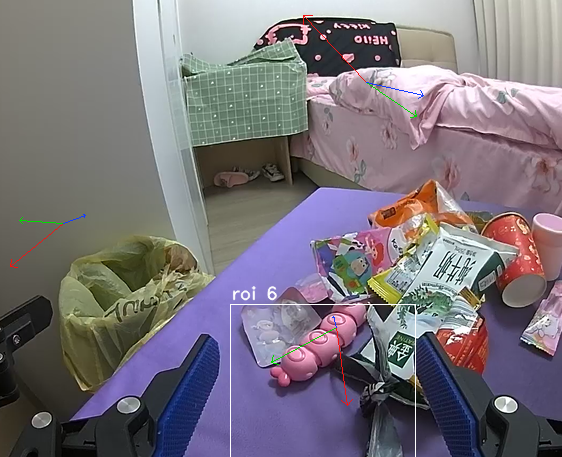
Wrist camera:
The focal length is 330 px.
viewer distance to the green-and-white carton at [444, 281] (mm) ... 245
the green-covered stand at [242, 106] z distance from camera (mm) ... 1804
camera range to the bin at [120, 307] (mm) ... 350
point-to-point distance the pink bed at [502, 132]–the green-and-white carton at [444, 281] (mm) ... 548
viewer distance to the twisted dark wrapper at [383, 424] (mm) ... 182
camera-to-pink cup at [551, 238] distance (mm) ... 267
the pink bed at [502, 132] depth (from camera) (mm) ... 580
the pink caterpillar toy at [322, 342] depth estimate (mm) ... 254
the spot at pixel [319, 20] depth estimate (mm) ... 1969
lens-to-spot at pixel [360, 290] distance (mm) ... 296
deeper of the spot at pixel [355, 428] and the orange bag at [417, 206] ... orange bag at [417, 206]
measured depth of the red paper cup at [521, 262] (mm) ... 250
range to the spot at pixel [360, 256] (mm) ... 300
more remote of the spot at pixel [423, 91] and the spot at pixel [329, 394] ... spot at pixel [423, 91]
